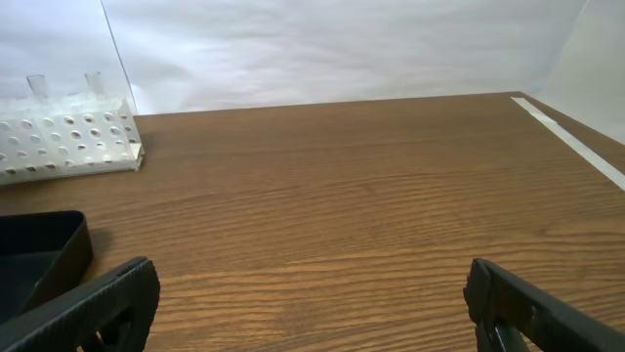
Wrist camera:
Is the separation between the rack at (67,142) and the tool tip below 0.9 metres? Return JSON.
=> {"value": true}
